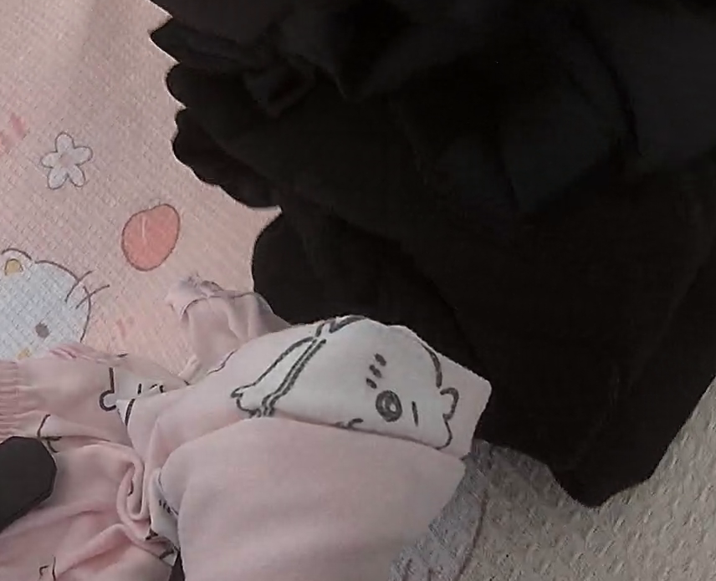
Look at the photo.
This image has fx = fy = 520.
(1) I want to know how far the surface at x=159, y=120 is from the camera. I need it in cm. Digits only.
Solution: 44.3
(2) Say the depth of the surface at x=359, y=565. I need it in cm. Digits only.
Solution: 7.7
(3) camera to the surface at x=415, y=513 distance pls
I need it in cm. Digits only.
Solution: 8.6
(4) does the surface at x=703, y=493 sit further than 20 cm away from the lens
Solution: nope
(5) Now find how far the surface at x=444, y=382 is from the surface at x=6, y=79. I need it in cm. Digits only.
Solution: 50.2
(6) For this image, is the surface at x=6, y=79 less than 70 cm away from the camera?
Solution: yep
